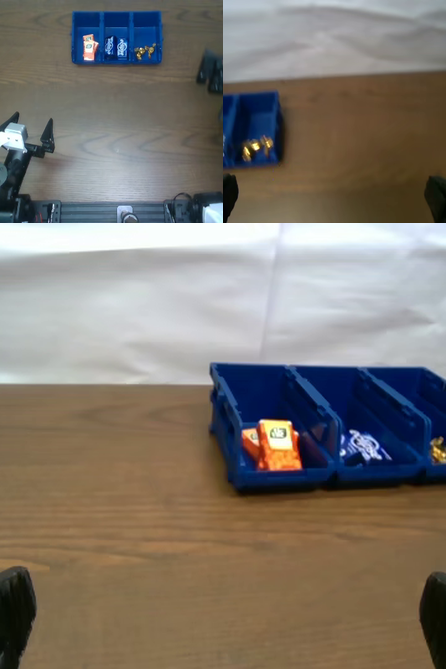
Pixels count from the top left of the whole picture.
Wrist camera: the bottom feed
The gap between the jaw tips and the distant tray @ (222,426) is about 13.8 inches.
